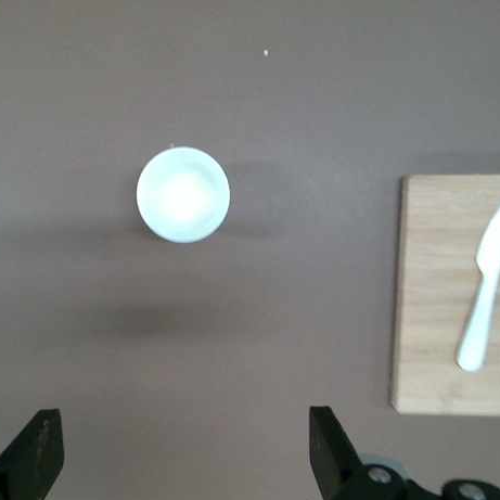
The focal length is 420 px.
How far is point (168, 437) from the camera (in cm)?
45.1
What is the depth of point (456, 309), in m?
0.406
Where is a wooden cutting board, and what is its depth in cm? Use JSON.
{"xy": [437, 325], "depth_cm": 40.9}
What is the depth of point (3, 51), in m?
0.416
